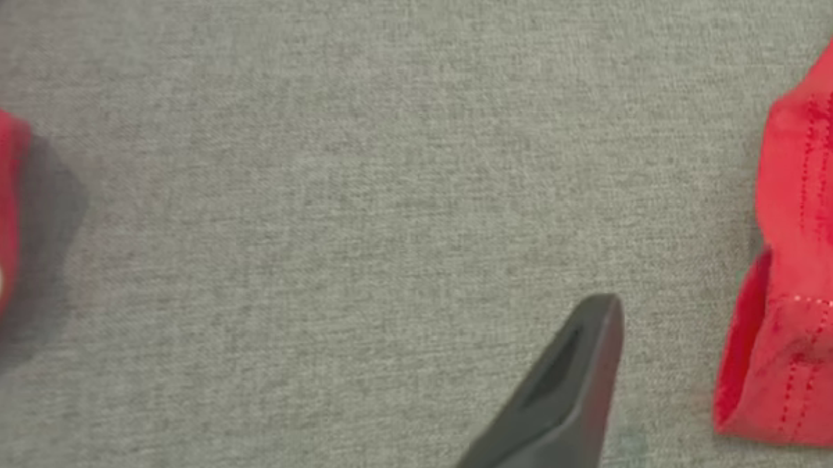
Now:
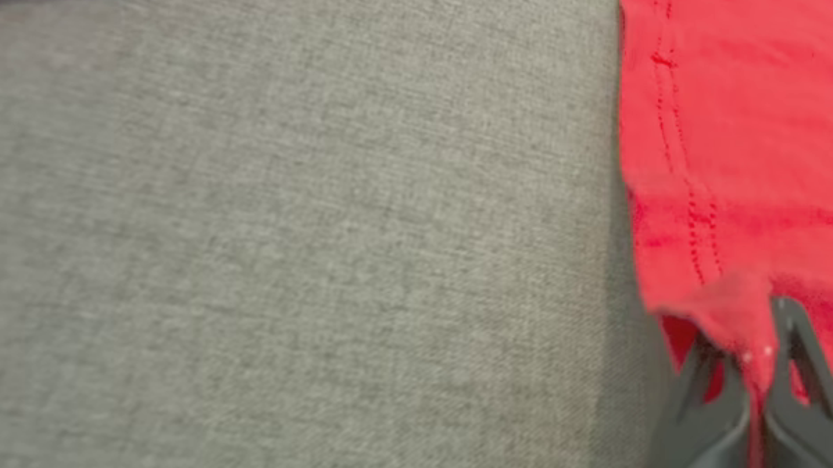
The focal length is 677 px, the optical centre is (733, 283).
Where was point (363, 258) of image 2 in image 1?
out of view
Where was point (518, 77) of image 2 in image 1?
[447, 258]
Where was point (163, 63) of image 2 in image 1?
[105, 409]
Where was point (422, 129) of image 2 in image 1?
[361, 377]
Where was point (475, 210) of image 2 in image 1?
[433, 454]
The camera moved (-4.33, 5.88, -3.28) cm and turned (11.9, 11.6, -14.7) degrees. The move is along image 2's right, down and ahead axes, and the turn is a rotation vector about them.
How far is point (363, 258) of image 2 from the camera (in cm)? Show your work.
Same point in image 1: out of view, so can't triangulate
Depth ≈ 13.3 cm
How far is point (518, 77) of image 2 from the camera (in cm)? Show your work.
Same point in image 1: (447, 258)
Lens distortion: small
With the camera's turn undone = (447, 258) rotated by (-11.9, -11.6, 14.7) degrees = (267, 304)
Shift in x = 267 - 518 = -251 px
Pixels from centre = 267 - 733 = -466 px
Depth = (focal length × move right - pixels from centre × move ahead) / shift = (677 × (-4.33) - (-466) × (-3.28)) / (-251) = (-2931.41 - 1528.48) / (-251) = -4459.89 / (-251) = 17.8 cm
